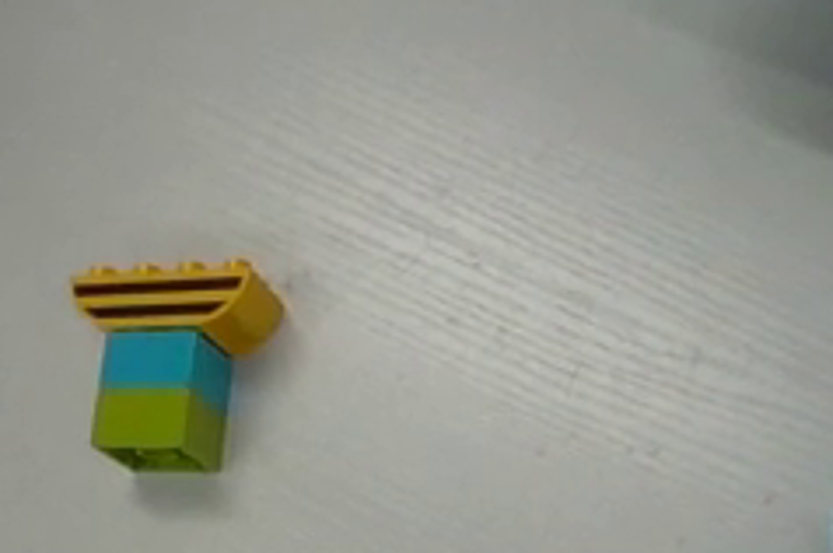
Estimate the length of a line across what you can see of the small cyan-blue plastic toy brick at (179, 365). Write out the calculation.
Physical span ≈ 3.9 cm
Opposite edges: (107, 352), (227, 374)
Apparent span = √((227 - 107)² + (374 - 352)²) = 122 px
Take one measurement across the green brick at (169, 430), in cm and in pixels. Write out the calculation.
Physical span ≈ 4.0 cm
Opposite edges: (92, 430), (222, 430)
Apparent span = 222 - 92 = 130 px
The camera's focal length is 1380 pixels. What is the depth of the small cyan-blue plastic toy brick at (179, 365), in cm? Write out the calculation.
Distance = focal length × physical span / apparent span = 1380 × 3.9 / 122 = 44.1 cm
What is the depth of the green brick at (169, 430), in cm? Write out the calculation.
Distance = focal length × physical span / apparent span = 1380 × 4.0 / 130 = 42.5 cm
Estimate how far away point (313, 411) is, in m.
0.45
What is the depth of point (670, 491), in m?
0.41
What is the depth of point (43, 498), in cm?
46.3
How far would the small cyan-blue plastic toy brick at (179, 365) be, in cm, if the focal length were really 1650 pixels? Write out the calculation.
Distance = focal length × physical span / apparent span = 1650 × 3.9 / 122 = 52.7 cm
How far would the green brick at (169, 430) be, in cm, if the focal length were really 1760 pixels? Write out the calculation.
Distance = focal length × physical span / apparent span = 1760 × 4.0 / 130 = 54.2 cm
